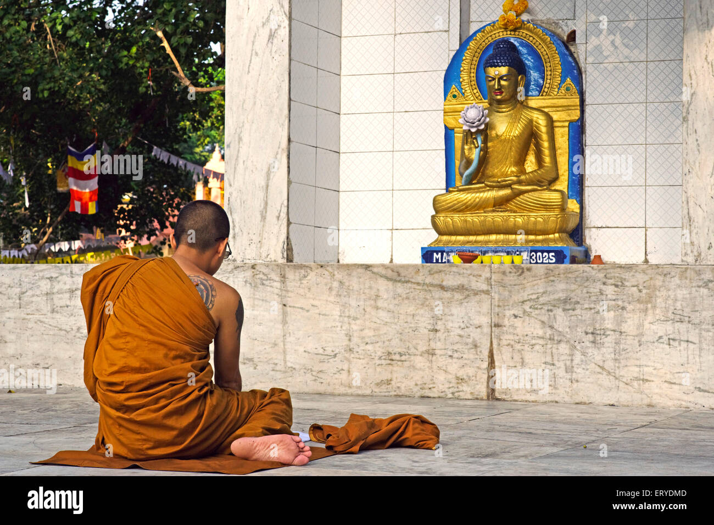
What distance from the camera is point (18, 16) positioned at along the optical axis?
1423cm

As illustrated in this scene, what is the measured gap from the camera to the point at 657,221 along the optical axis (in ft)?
32.1

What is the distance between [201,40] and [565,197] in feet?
21.6

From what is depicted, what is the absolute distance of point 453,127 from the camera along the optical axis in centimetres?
1053

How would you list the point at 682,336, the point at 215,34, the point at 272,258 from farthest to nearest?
the point at 215,34 → the point at 272,258 → the point at 682,336

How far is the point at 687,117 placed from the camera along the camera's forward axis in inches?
322

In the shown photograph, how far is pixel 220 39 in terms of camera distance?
562 inches

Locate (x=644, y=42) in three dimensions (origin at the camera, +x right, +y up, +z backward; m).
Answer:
(3.04, 2.33, -9.88)

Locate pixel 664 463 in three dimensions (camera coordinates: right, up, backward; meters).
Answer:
(1.52, -1.00, -4.64)

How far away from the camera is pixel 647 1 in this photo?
9.92m

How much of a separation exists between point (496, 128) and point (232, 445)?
6802mm

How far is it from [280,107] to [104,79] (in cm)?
639

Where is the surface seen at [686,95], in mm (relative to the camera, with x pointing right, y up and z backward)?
(2893, 1465, -8219)

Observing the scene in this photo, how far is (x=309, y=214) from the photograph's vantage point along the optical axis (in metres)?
9.98

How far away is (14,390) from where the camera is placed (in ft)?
27.9

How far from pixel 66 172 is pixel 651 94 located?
952 cm

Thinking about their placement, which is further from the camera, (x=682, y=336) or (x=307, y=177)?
(x=307, y=177)

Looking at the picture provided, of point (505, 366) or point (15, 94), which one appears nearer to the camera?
point (505, 366)

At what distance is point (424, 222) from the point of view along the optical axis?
1059cm

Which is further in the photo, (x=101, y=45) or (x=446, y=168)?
(x=101, y=45)

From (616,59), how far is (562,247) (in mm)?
2139

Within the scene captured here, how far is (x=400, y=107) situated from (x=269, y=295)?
3377 mm
